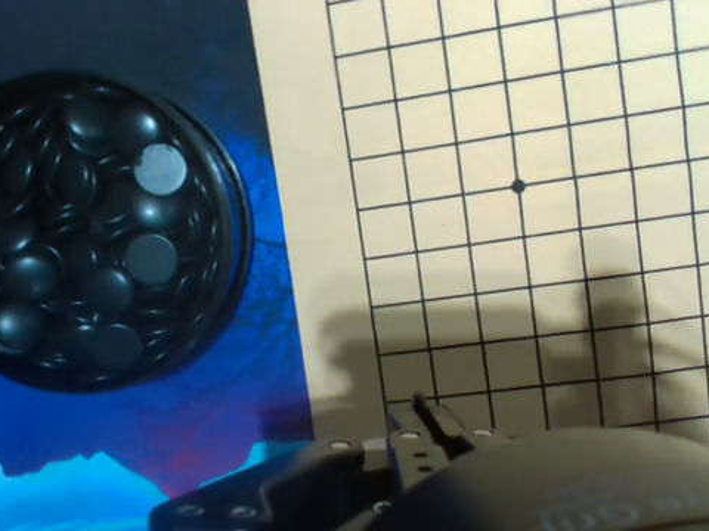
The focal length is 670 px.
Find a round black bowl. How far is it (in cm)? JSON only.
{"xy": [84, 230], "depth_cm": 27.4}
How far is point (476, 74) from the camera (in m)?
0.290
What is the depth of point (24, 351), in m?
0.282
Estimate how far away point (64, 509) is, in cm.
33.1
